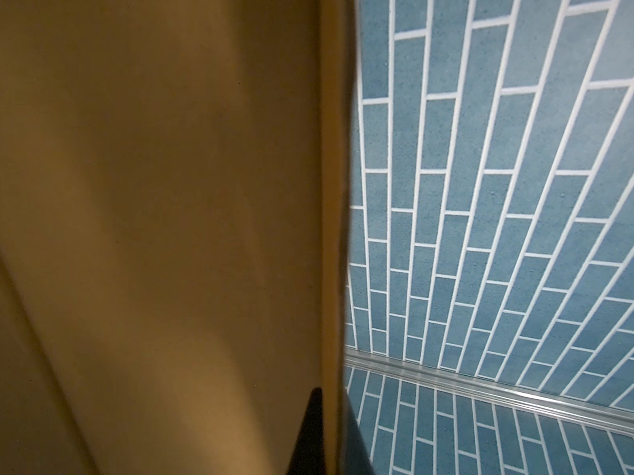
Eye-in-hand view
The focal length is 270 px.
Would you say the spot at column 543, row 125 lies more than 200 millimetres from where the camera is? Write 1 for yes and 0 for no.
1
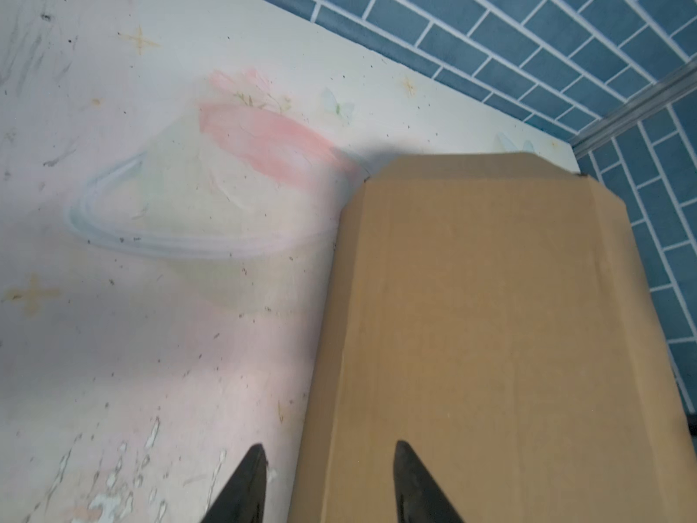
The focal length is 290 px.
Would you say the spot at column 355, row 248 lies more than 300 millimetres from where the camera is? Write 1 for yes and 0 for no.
0
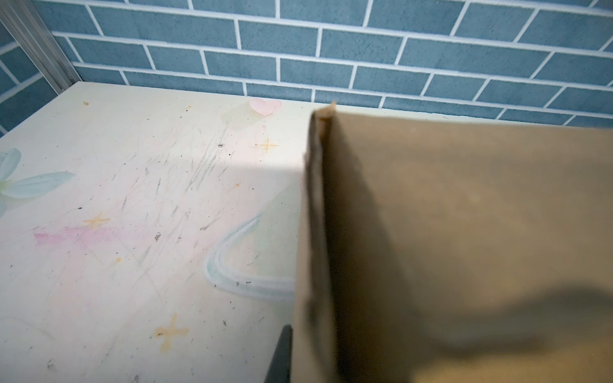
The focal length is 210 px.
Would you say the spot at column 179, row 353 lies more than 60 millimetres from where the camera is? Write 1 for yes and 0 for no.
1
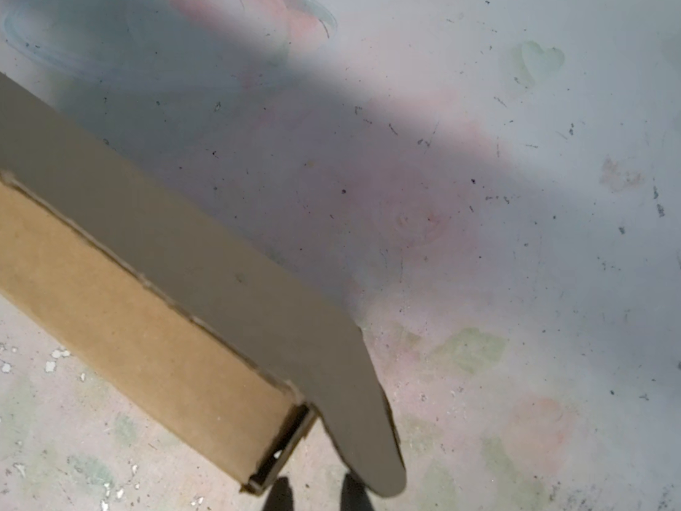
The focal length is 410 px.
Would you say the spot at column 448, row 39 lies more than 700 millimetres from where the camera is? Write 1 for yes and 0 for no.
0
